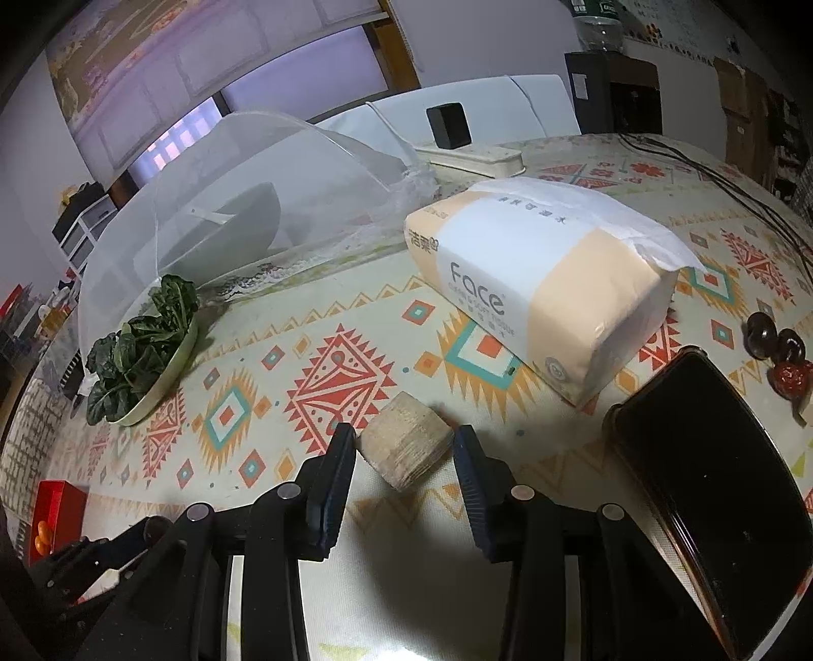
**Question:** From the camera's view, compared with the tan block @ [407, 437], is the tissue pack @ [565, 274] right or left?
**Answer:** right

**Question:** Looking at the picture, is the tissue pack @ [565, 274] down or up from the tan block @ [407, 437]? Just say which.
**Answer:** up

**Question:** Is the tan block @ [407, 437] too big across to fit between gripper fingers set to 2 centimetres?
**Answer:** yes

